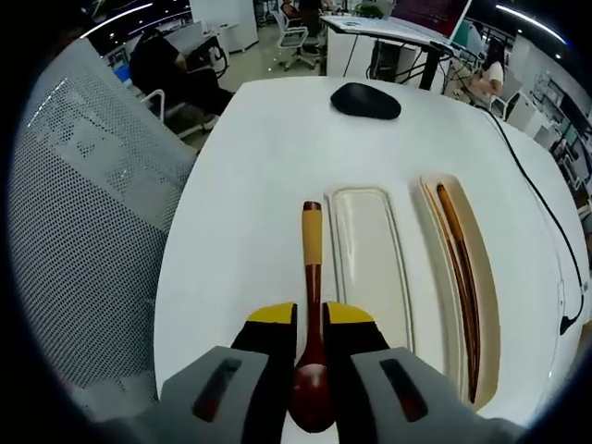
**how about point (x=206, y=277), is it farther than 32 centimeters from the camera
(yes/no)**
no

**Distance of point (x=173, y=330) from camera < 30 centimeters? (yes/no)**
yes

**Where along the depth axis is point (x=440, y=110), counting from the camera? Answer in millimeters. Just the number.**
260

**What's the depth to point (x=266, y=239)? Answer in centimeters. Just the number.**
15.7

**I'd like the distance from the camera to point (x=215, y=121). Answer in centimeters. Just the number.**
146.8

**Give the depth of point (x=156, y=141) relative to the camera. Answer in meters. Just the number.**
0.166

